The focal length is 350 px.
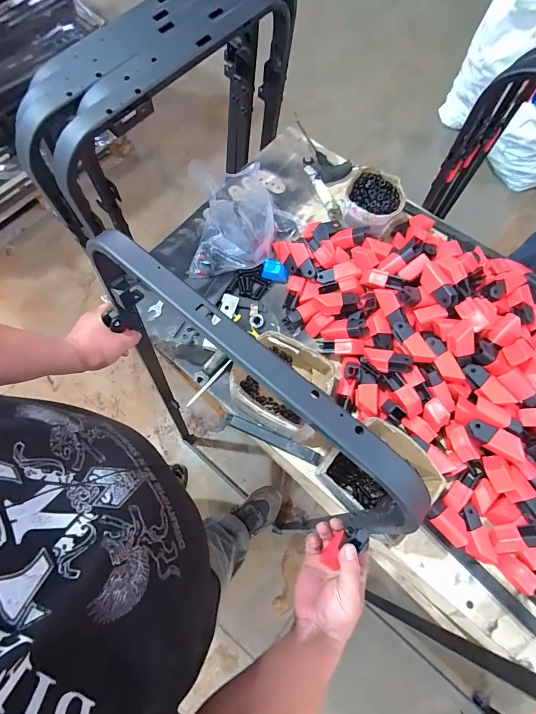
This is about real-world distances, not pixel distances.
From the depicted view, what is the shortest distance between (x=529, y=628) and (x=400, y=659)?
1.039 metres

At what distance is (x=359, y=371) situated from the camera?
1.999ft

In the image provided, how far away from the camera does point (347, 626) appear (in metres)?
0.438

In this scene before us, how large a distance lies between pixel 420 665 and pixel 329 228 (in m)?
1.557

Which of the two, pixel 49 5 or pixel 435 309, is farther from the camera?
pixel 49 5

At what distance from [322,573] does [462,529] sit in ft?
0.801

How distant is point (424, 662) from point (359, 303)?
1418 millimetres

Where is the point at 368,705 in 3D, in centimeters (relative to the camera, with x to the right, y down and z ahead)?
(35.8, 124.7, 124.6)

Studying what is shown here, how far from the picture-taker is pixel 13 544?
0.209m

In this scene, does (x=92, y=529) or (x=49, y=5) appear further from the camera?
(x=49, y=5)

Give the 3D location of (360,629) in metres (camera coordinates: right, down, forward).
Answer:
(0.368, 1.086, 1.389)

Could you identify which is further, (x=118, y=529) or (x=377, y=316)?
(x=377, y=316)

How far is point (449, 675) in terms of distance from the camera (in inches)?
47.83

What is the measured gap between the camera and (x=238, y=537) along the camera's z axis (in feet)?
3.589

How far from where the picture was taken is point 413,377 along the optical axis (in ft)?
1.958

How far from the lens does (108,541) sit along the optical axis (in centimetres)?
25.0

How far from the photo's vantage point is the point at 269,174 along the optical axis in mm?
811

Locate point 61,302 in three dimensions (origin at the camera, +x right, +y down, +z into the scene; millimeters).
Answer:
(-956, -253, 1607)

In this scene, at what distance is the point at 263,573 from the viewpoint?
123.2cm

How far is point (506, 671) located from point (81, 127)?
40.01 inches

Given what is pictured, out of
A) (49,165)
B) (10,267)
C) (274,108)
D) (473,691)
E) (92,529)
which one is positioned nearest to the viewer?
(92,529)

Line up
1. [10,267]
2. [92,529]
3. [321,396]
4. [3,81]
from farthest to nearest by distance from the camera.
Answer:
[10,267]
[3,81]
[321,396]
[92,529]

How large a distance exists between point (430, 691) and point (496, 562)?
3.616ft
